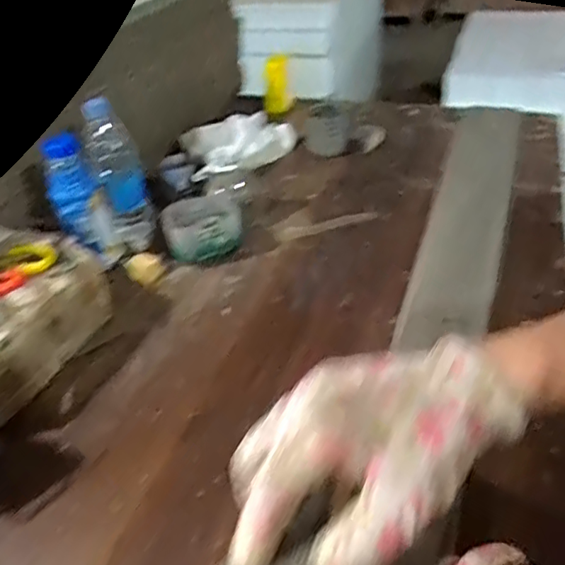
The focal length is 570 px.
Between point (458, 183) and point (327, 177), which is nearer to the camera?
point (458, 183)

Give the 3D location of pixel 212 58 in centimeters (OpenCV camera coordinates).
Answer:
(-15.3, -49.3, 124.6)

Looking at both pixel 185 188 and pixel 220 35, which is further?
pixel 220 35

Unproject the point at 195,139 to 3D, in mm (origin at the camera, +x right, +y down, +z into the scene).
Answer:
(-157, -259, 1028)

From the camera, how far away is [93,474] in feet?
1.855

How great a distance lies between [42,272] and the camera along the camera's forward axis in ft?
2.116

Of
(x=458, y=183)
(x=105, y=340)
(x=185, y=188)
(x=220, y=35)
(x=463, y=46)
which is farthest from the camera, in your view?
(x=463, y=46)

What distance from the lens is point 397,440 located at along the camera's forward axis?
0.240 meters

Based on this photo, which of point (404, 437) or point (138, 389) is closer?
point (404, 437)

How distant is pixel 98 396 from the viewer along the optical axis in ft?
2.116

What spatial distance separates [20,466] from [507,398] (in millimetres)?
484

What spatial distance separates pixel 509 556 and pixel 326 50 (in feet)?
6.114

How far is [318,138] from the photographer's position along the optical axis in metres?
1.062

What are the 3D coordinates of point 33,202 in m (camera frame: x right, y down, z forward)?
(-0.360, -0.115, 0.820)

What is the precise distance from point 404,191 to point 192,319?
405mm

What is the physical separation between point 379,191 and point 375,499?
720mm

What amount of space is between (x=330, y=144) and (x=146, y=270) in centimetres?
44.7

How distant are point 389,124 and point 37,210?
652 millimetres

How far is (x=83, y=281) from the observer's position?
0.670m

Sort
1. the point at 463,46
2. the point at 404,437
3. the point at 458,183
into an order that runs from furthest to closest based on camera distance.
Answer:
the point at 463,46, the point at 458,183, the point at 404,437

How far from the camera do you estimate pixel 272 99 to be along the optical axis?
49.52 inches

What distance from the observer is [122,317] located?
28.05 inches

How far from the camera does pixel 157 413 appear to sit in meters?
0.618
